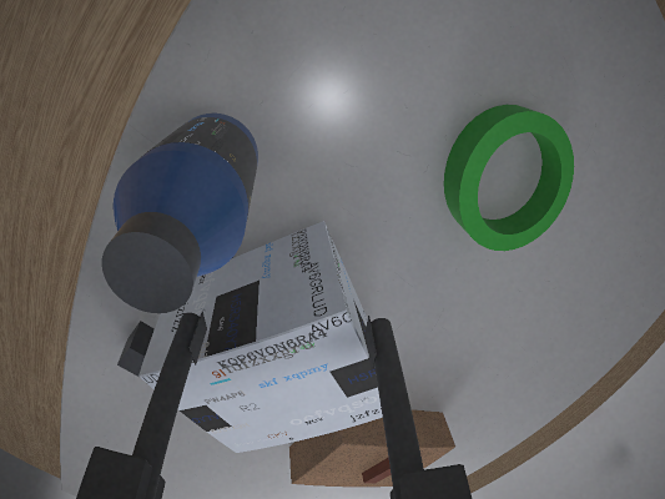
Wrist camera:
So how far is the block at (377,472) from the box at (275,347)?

11.1 inches

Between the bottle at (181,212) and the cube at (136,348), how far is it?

7.5 inches

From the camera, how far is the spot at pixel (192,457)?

15.6 inches

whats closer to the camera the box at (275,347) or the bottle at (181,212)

the bottle

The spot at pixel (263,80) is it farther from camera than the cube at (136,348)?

no

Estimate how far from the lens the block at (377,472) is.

13.0 inches

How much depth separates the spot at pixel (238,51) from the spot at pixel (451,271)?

4.1 inches

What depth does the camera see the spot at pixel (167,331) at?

7.4 inches

